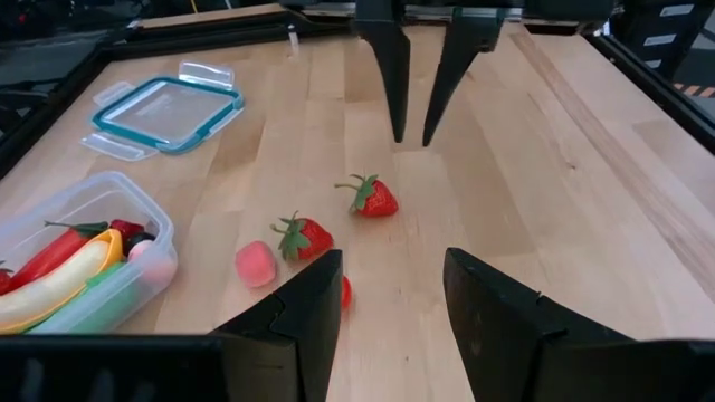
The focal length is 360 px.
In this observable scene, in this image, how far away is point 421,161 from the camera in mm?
348

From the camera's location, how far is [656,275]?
0.810 feet

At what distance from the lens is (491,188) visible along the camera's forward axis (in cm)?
31.5

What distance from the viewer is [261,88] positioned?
0.472 meters

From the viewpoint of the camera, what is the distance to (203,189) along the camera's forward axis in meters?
0.350

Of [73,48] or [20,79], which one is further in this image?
[73,48]

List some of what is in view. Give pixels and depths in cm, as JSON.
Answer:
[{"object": "yellow banana", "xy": [62, 283], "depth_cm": 25.3}]

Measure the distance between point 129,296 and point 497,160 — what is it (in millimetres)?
323

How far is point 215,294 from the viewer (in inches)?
10.60

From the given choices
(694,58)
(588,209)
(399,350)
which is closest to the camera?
(399,350)

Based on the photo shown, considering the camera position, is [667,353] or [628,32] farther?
[628,32]

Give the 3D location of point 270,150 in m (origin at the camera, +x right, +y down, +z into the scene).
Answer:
(-0.095, -0.058, 0.383)

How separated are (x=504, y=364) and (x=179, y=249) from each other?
29.5 cm

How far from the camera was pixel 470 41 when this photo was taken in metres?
0.201

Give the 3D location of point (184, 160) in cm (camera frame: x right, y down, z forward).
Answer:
(-18.8, -4.8, 38.4)

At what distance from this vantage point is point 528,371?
61mm

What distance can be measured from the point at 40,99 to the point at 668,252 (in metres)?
0.687

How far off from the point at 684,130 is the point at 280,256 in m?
0.406
